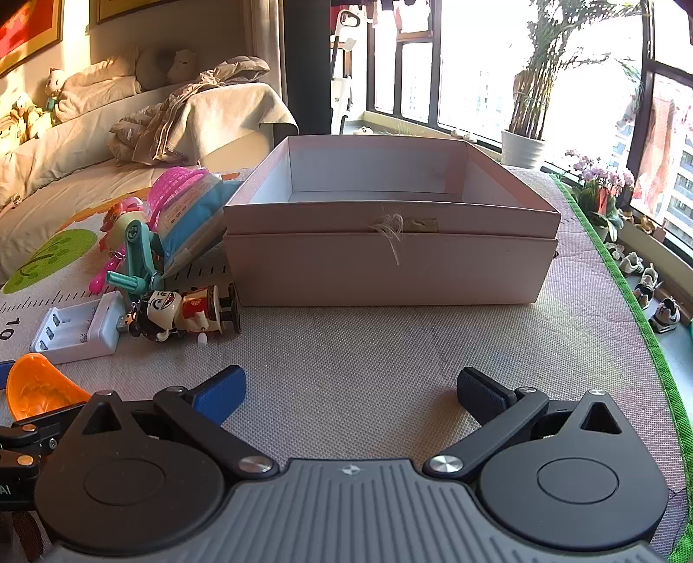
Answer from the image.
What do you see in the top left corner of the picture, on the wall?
It is a framed picture hanging on the wall.
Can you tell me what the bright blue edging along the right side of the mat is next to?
The edging along the right side of the mat is green, not blue, and it runs beside the floor where some shoes are lying.
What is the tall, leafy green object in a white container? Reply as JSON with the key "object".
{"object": "potted plant"}
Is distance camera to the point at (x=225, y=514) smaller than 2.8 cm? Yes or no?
no
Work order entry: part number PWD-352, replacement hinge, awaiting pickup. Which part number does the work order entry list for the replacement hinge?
The work order lists part number PWD-352.
